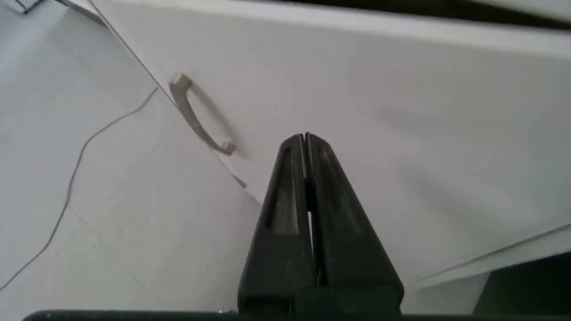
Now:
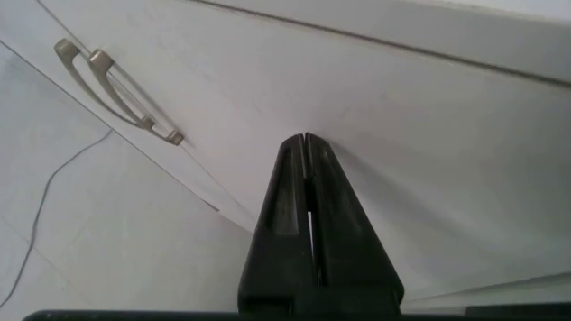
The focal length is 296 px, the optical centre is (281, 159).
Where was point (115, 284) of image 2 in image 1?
[143, 246]
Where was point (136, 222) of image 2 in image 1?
[165, 191]
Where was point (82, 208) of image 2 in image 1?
[115, 174]
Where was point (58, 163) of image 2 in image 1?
[93, 130]
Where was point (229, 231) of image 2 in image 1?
[254, 207]
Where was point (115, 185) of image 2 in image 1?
[147, 154]
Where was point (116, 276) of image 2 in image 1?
[144, 239]
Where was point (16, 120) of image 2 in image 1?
[56, 86]
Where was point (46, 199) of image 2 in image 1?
[81, 162]
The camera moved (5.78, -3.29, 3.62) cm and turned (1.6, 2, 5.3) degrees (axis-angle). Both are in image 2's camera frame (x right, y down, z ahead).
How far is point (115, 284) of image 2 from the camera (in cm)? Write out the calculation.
In image 1: (143, 246)
Lens distortion: small
With the camera's turn undone = (143, 246) rotated by (-1.6, -2, -5.3) degrees = (138, 270)
Disparity in x = 138 - 115 = 23 px
Pixels from centre = 138 - 281 = -143 px
Depth = (focal length * move right - pixels from centre * move ahead) / disparity = (296 * 5.78 - (-143) * 3.62) / 23 = (1710.88 - (-517.66)) / 23 = 2228.54 / 23 = 96.9 cm
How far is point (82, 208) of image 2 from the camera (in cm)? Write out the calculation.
In image 1: (115, 174)
Lens distortion: small
With the camera's turn undone = (115, 174) rotated by (-1.6, -2, -5.3) degrees = (103, 199)
Disparity in x = 103 - 82 = 21 px
Pixels from centre = 103 - 281 = -178 px
Depth = (focal length * move right - pixels from centre * move ahead) / disparity = (296 * 5.78 - (-178) * 3.62) / 21 = (1710.88 - (-644.36)) / 21 = 2355.24 / 21 = 112.2 cm
